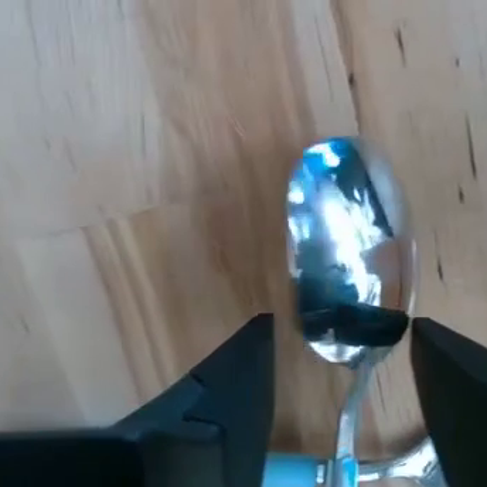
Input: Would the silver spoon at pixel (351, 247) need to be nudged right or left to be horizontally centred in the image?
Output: left
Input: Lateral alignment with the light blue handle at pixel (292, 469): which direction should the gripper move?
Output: left
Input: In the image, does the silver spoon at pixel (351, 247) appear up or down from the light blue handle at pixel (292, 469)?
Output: up
